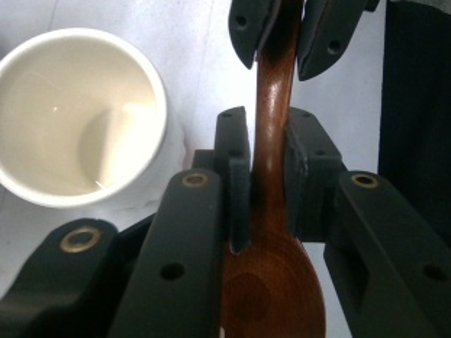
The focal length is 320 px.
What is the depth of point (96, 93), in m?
0.148
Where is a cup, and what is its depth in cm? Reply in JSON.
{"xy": [79, 132], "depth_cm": 15.8}
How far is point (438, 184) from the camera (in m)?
0.247
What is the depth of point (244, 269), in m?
0.100
